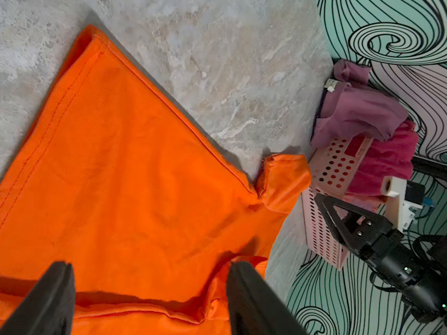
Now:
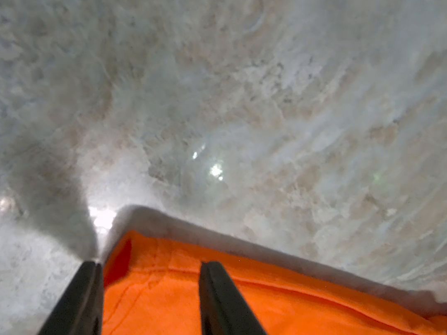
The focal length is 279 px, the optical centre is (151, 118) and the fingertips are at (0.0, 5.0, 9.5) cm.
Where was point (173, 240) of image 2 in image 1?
[108, 39]
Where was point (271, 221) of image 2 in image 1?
[149, 53]
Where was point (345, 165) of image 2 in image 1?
[178, 30]
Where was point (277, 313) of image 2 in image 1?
[163, 122]
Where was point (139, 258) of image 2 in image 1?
[94, 36]
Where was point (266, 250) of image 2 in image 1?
[149, 75]
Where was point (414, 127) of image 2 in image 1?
[204, 20]
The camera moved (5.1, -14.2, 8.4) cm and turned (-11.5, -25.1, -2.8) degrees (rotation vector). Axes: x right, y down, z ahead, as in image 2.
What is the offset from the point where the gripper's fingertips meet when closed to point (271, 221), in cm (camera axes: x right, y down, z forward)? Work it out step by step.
Match in image 1: (149, 53)
Lens distortion: small
Without the rotation = (149, 53) rotated by (11.5, 25.1, 2.8) degrees = (290, -18)
Shift in y = -18 − 221 = -239 px
Pixels from centre = -18 − 118 = -136 px
Depth = (focal length × move down − pixels from centre × move ahead) / shift = (279 × (-14.2) − (-136) × 8.4) / (-239) = (-3961.8 − (-1142.4)) / (-239) = -2819.4 / (-239) = 11.8 cm
Right of the camera ≈ 5.1 cm
Down from the camera ≈ 4.1 cm
Offset = (right, down, depth) − fingertips = (5.1, 4.1, 11.8) − (0.0, 5.0, 9.5) = (5.1, -0.9, 2.3) cm
Between the fingers? no
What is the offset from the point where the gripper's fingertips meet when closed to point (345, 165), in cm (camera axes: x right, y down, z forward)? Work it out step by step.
Match in image 1: (178, 30)
Lens distortion: small
Without the rotation = (178, 30) rotated by (11.5, 25.1, 2.8) degrees = (335, -54)
Shift in y = -54 − 165 = -219 px
Pixels from centre = -54 − 118 = -172 px
Depth = (focal length × move down − pixels from centre × move ahead) / shift = (279 × (-14.2) − (-172) × 8.4) / (-219) = (-3961.8 − (-1444.8)) / (-219) = -2517 / (-219) = 11.5 cm
Right of the camera = (x − centre x) × depth / focal length = (345 − 151) × 11.5 / 279 = 8.0 cm
Down from the camera = (y − centre y) × depth / focal length = (165 − 118) × 11.5 / 279 = 1.9 cm
Offset = (right, down, depth) − fingertips = (8.0, 1.9, 11.5) − (0.0, 5.0, 9.5) = (8.0, -3.1, 2.0) cm
Between the fingers? no
